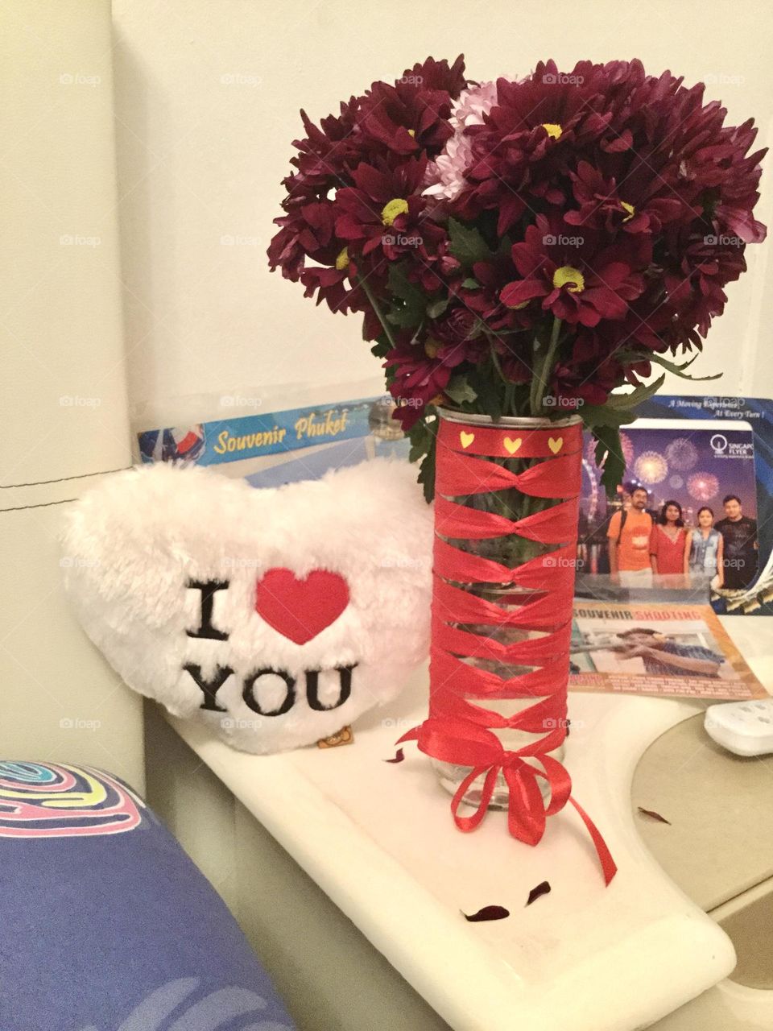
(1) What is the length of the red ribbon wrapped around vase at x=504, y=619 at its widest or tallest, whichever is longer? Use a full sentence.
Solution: The maximum extent of the red ribbon wrapped around vase at x=504, y=619 is roughly 9.6 in.
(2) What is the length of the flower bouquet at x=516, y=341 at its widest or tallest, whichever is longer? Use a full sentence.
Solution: The maximum extent of the flower bouquet at x=516, y=341 is roughly 16.5 in.
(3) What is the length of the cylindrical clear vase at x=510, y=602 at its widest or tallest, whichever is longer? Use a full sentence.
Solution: The maximum extent of the cylindrical clear vase at x=510, y=602 is roughly 9.1 in.
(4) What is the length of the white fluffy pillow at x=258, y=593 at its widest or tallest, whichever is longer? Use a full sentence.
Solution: The maximum extent of the white fluffy pillow at x=258, y=593 is roughly 9.2 in.
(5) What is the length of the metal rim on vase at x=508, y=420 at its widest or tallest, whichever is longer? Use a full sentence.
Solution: The maximum extent of the metal rim on vase at x=508, y=420 is roughly 3.2 in.
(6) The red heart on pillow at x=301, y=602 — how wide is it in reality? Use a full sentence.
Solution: A grasp on the red heart on pillow at x=301, y=602 requires a jaw opening of about 2.4 in.
